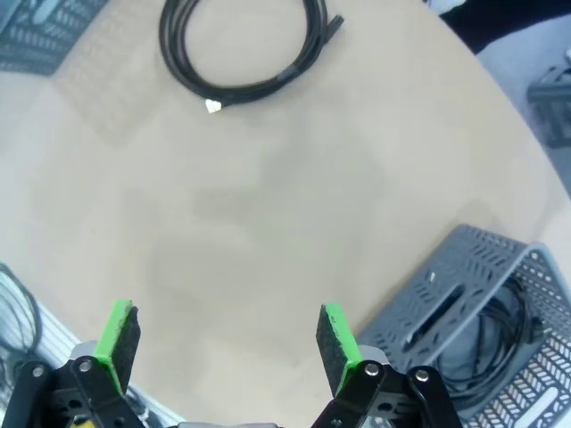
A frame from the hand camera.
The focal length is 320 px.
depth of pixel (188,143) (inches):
12.3
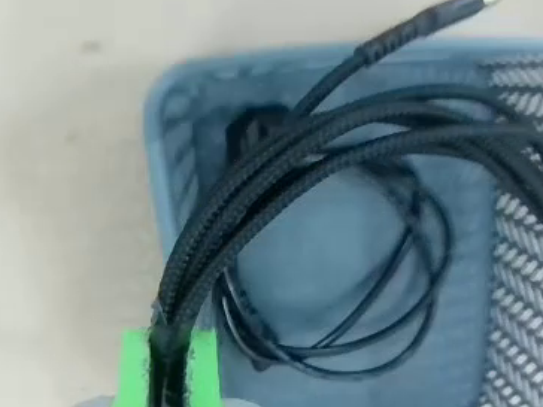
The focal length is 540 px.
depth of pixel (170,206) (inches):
8.7
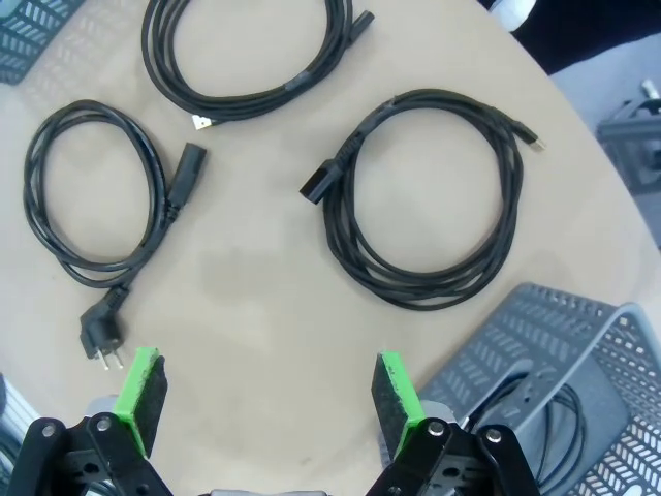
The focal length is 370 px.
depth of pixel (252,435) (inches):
12.0
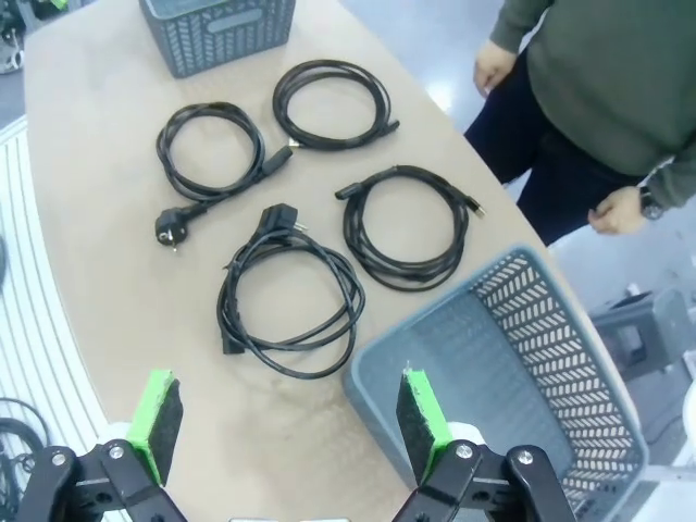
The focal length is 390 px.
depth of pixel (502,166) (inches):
36.7
